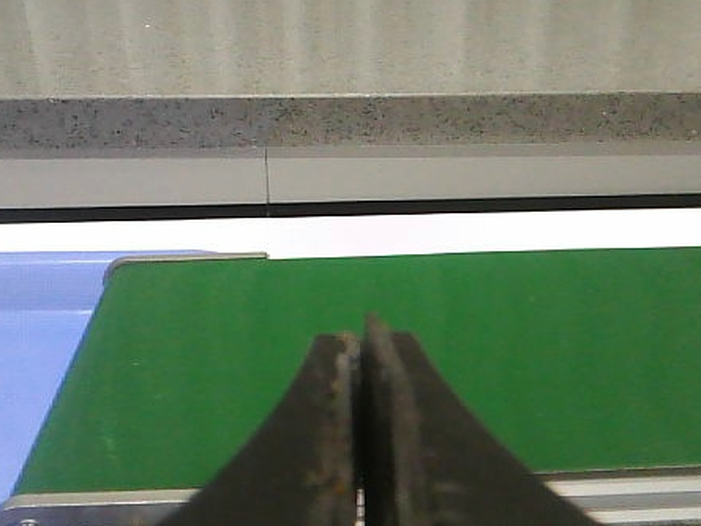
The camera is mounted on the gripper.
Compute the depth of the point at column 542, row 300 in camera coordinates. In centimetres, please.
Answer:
Approximately 35.3 cm.
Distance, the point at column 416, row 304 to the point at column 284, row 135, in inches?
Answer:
roughly 9.3 in
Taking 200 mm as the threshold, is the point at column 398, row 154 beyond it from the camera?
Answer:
yes
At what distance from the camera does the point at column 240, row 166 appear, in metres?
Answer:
0.569 m, roughly.
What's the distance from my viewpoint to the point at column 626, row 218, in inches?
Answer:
Roughly 22.4 in.
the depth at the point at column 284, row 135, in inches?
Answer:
About 21.6 in from the camera.
